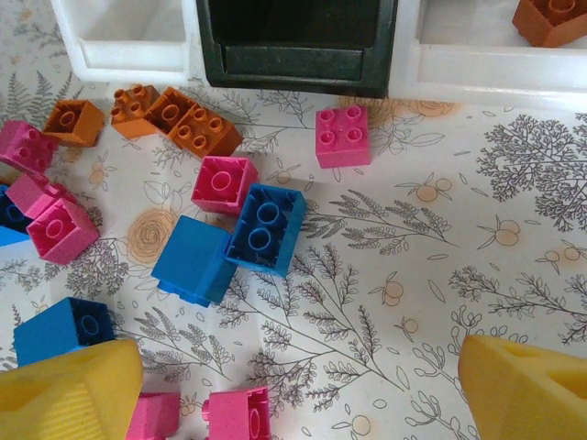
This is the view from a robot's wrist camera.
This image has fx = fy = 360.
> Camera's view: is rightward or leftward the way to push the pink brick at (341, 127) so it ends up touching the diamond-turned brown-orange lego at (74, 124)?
leftward
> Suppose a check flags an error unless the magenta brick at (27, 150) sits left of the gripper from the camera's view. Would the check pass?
yes
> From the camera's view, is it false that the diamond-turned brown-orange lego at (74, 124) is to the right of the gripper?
yes
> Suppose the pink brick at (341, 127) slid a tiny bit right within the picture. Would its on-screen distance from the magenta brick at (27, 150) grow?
yes
